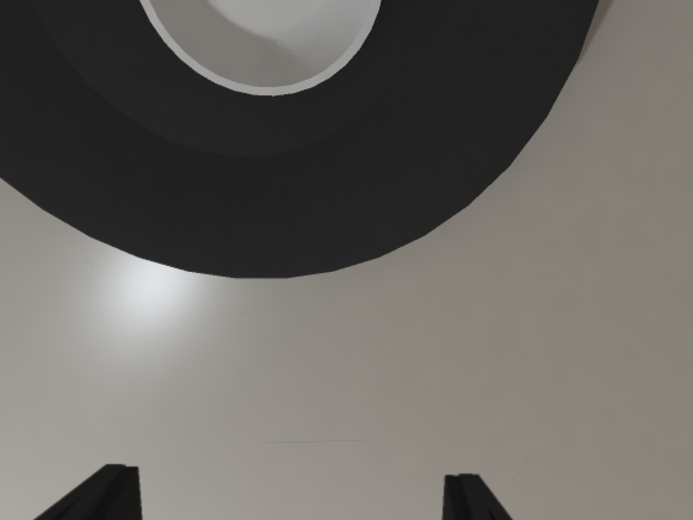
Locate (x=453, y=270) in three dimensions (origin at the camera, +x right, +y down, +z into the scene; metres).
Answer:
(0.050, 0.005, 0.263)

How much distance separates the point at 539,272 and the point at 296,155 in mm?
123

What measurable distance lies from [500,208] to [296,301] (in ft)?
0.35

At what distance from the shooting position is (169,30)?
0.624 ft

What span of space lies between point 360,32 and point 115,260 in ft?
0.54

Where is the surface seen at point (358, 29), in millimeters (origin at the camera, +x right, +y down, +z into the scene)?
(4, -76, 186)

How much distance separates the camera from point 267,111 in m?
0.22

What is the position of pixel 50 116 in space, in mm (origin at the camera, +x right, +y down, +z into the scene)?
(-116, -56, 222)

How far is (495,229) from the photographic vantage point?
0.818ft

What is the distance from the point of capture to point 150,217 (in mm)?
242

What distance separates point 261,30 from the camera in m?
0.20

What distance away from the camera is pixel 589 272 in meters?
0.26

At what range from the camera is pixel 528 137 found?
8.11 inches

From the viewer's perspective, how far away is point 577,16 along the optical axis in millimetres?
182

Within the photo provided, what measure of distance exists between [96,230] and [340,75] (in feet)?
0.41

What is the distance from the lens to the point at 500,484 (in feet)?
1.16

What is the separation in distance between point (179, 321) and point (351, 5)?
180 mm
